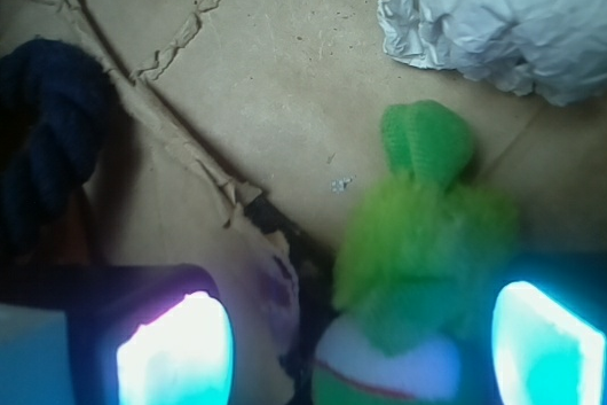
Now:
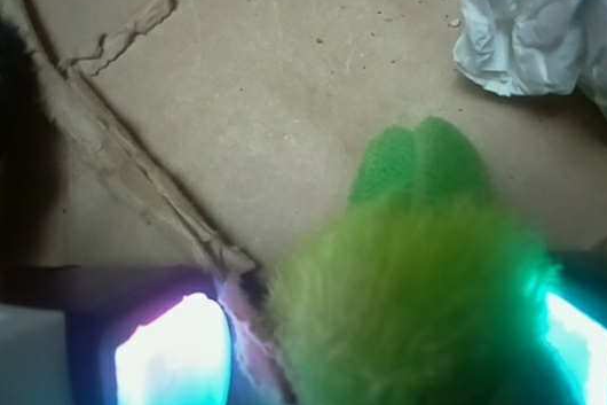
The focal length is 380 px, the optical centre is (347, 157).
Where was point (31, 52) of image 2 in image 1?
[108, 70]
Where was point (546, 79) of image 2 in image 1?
[437, 62]
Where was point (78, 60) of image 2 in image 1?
[143, 70]
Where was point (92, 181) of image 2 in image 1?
[164, 155]
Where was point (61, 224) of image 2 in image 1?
[147, 186]
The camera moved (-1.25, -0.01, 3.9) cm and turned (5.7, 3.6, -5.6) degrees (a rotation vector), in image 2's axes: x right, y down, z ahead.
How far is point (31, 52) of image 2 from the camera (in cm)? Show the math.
Same point in image 1: (108, 70)
Lens distortion: too large to triangulate
Estimated depth ~ 8.1 cm
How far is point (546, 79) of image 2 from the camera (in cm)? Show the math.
Same point in image 1: (437, 62)
Lens distortion: small
With the camera's turn undone = (437, 62) rotated by (-5.7, -3.6, 5.6) degrees = (417, 110)
Disparity in x = 417 - 546 = -129 px
Pixels from centre = 417 - 347 = 70 px
Depth = (focal length * move right - pixels from centre * move ahead) / disparity = (380 * (-1.25) - 70 * 3.9) / (-129) = (-475 - 273) / (-129) = -748 / (-129) = 5.8 cm
